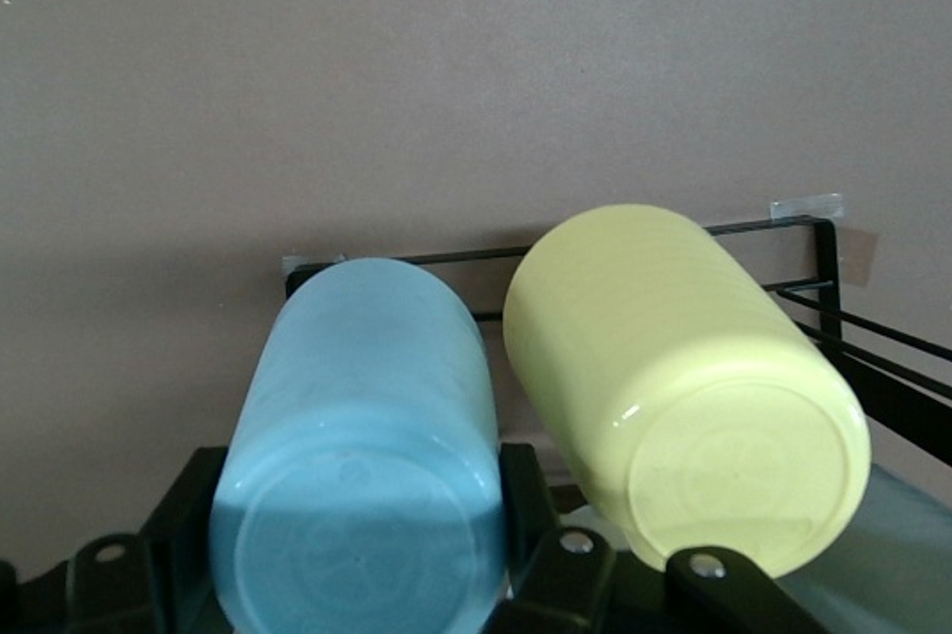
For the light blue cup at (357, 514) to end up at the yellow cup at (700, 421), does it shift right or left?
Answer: Right
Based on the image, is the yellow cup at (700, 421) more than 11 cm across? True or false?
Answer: False
